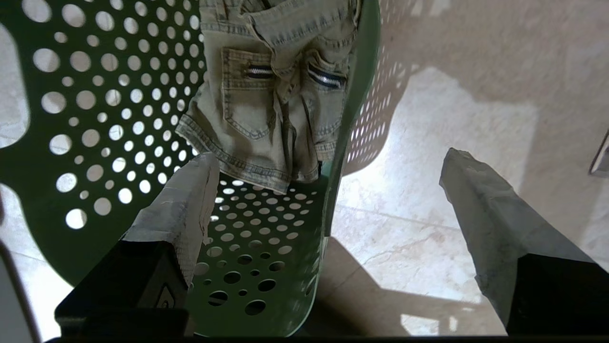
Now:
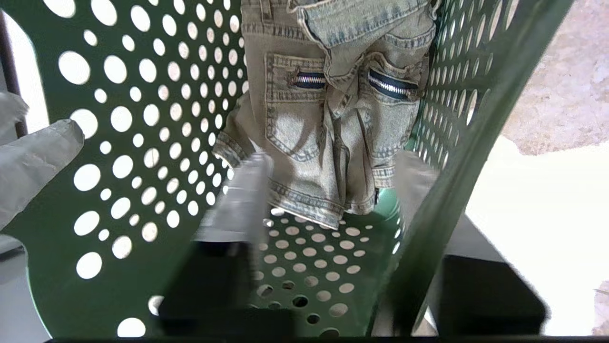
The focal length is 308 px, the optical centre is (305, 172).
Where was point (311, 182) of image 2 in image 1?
[263, 156]
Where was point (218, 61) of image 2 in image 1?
[179, 54]
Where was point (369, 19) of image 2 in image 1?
[303, 26]
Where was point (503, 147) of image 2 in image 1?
[415, 126]
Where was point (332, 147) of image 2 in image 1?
[280, 127]
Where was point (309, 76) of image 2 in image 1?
[258, 68]
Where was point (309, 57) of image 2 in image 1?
[259, 52]
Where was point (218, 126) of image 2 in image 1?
[180, 109]
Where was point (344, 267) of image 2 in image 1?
[291, 222]
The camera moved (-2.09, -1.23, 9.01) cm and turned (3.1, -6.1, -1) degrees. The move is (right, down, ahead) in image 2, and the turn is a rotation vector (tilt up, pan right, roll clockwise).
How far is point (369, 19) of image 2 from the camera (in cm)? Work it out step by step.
In image 1: (303, 26)
Lens distortion: small
Corrected for the turn = (303, 26) rotated by (-3.1, 6.1, 1) degrees = (338, 45)
Disparity in x = 338 − 369 = -31 px
Pixels from centre = 338 − 305 = 33 px
Depth = (focal length × move right − pixels from centre × move ahead) ÷ disparity = (308 × (-2.09) − 33 × 9.01) ÷ (-31) = (-643.72 − 297.33) ÷ (-31) = -941.05 ÷ (-31) = 30.4 cm
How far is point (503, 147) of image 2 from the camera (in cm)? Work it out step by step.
In image 1: (415, 126)
Lens distortion: small
Corrected for the turn = (415, 126) rotated by (-3.1, 6.1, 1) degrees = (453, 144)
Disparity in x = 453 − 503 = -50 px
Pixels from centre = 453 − 305 = 148 px
Depth = (focal length × move right − pixels from centre × move ahead) ÷ disparity = (308 × (-2.09) − 148 × 9.01) ÷ (-50) = (-643.72 − 1333.48) ÷ (-50) = -1977.2 ÷ (-50) = 39.5 cm
